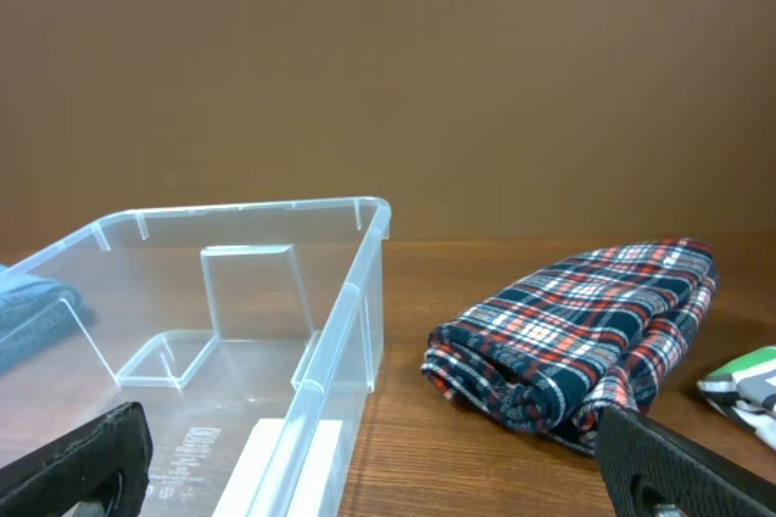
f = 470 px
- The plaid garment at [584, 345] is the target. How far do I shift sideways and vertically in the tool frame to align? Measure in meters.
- Right 0.132 m; down 0.112 m
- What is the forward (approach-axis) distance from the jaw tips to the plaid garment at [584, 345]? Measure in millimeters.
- Approximately 188 mm
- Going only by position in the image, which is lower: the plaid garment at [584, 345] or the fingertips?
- The fingertips
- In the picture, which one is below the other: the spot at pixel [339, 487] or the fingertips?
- The spot at pixel [339, 487]
